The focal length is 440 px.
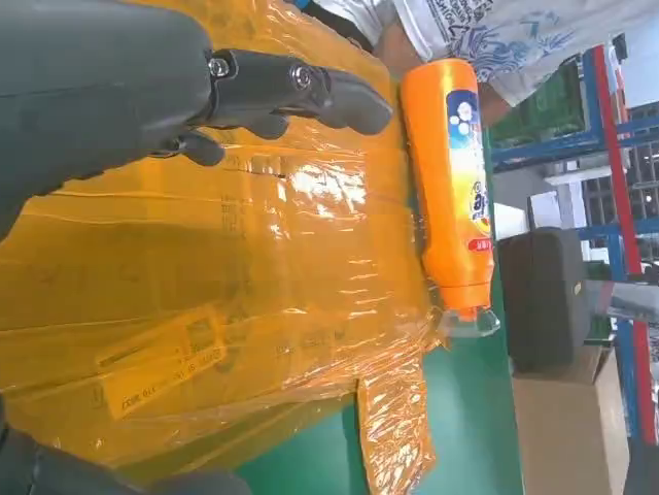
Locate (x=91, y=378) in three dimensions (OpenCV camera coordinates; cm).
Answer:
(-11.0, 6.1, 19.4)

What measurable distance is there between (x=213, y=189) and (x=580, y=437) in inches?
28.04

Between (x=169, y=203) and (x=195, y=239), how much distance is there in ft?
0.08

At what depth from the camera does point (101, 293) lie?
0.20 meters

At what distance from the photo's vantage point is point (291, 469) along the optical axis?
0.31 metres

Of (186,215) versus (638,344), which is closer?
(186,215)

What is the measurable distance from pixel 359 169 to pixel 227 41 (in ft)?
0.57

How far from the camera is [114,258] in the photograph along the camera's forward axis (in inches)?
8.21

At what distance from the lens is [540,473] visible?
732 mm

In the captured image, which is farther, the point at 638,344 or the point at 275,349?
the point at 638,344

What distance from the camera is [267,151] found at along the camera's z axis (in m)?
0.31

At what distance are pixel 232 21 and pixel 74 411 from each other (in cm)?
25.8

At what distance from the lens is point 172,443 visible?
8.91 inches

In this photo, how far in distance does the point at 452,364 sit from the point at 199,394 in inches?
15.77

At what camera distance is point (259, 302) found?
0.29m

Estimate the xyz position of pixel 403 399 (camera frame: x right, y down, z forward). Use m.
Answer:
(0.071, 0.150, 0.439)

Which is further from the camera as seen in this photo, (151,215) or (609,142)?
(609,142)

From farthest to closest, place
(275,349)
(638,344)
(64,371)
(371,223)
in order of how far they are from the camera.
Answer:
(638,344), (371,223), (275,349), (64,371)

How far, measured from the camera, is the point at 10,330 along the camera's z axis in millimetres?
170

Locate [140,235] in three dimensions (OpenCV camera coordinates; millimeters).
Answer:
(-99, -6, 222)

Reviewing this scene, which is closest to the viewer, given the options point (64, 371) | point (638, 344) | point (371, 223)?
point (64, 371)

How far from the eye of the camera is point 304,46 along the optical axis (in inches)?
14.17

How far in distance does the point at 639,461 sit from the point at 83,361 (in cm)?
185.0
